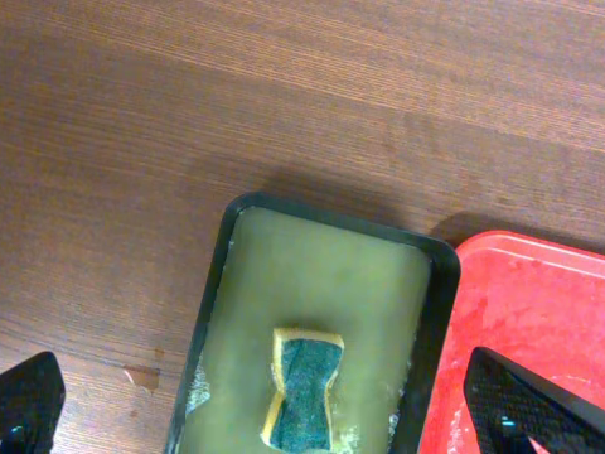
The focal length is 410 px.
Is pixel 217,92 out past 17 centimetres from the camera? Yes
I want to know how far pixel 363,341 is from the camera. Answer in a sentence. I'd estimate 35.2 centimetres.
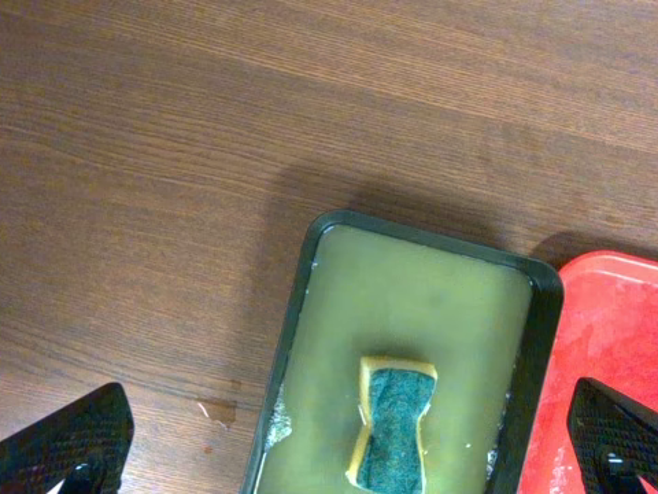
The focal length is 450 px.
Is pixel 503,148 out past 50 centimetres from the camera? No
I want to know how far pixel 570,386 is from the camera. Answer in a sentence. I'd estimate 33.8 centimetres.
